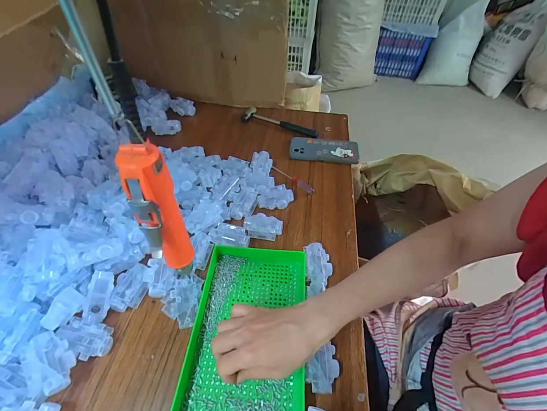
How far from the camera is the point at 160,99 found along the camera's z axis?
0.71 meters

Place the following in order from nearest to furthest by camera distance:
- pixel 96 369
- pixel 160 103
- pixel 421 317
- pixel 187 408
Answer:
1. pixel 187 408
2. pixel 96 369
3. pixel 421 317
4. pixel 160 103

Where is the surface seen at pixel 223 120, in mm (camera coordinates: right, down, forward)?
(-137, -236, 749)

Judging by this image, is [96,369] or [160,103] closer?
[96,369]

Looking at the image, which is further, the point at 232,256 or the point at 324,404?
the point at 232,256

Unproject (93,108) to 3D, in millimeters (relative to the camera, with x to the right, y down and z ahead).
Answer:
(-432, -231, 647)

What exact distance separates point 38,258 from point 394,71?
2.34 m

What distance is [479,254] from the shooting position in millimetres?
335

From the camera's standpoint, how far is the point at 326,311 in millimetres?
299

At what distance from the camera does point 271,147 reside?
0.70 m

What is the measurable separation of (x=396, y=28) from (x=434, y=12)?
0.22 m

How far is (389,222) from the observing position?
119.3cm

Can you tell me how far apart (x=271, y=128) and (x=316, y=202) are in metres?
0.27

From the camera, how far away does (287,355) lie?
294 mm

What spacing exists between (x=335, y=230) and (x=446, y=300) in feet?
0.79

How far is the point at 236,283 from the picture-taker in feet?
1.38

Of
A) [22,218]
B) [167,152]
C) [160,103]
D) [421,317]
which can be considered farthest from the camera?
[160,103]

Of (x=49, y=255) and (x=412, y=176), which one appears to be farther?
(x=412, y=176)

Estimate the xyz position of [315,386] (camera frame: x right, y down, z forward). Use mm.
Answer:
(51, 221, 330)

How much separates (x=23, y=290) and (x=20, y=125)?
0.41m

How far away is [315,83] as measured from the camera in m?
0.85

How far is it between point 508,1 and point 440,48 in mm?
429

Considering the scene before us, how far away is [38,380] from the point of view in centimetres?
30.9
